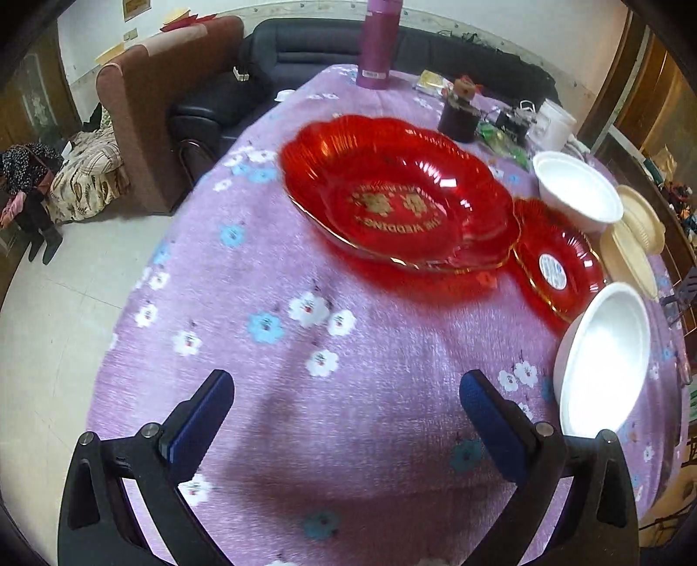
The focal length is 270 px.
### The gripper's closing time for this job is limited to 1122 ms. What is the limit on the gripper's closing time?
1122 ms

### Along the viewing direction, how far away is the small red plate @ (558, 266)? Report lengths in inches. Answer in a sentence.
The small red plate @ (558, 266) appears at a camera distance of 9.0 in.

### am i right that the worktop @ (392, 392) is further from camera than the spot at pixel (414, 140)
No

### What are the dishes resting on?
They are on a table covered with a purple cloth patterned with white and blue flowers.

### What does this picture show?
A two-jawed gripper faces a cloth-covered table with shiny red dishes, white bowls and other household items, with a sofa behind it.

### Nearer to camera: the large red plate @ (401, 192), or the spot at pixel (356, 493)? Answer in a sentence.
Weighing the large red plate @ (401, 192) against the spot at pixel (356, 493) for camera distance, the nearer is the spot at pixel (356, 493).

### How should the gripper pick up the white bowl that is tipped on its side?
Grip it gently by the rim and keep it steady while lifting.

